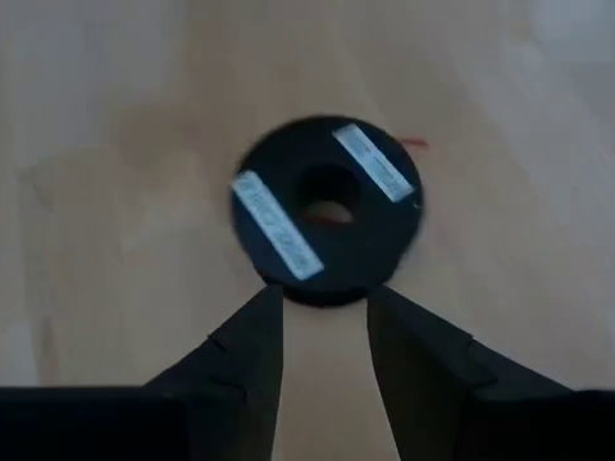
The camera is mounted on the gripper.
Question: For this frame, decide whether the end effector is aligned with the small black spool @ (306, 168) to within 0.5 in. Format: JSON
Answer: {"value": false}

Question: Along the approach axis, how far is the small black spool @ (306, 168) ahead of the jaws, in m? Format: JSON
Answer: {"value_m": 0.050}

